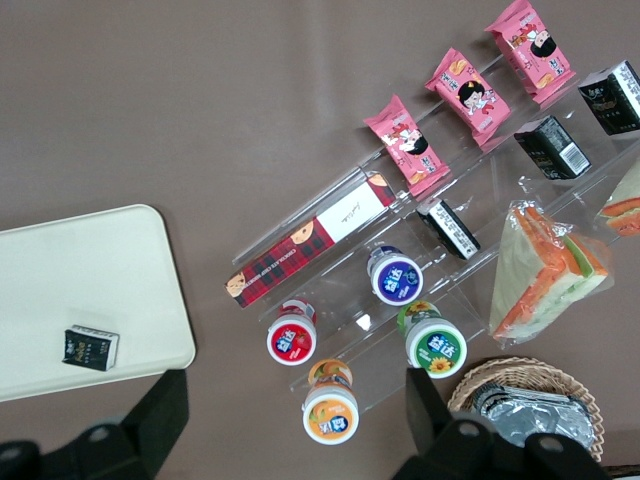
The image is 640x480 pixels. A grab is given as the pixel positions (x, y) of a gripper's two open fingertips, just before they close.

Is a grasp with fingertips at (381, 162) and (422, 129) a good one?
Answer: Yes

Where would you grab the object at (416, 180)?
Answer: [[382, 163], [423, 132]]

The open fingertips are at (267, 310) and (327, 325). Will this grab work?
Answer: Yes

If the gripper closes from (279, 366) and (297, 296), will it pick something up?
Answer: Yes

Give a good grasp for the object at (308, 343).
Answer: [[262, 325], [324, 340]]

